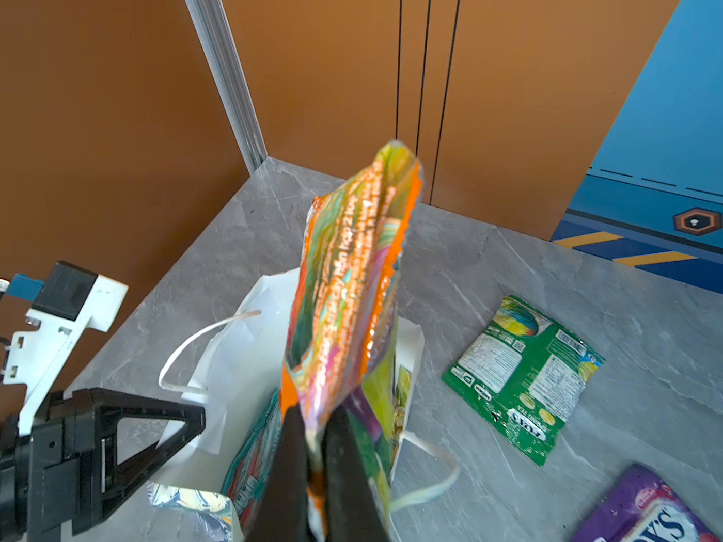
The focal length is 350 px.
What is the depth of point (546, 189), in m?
0.530
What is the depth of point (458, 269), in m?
0.582
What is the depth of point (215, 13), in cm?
60.7
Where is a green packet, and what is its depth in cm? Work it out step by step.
Location: (521, 373)
Opposite edges: (490, 423), (566, 328)
Apparent size = √((566 − 490)² + (423 − 328)²) = 122 px
Actual size ≈ 15.9 cm
Depth = focal length × actual size ÷ apparent size = 350 × 15.9 ÷ 122 = 45.6 cm
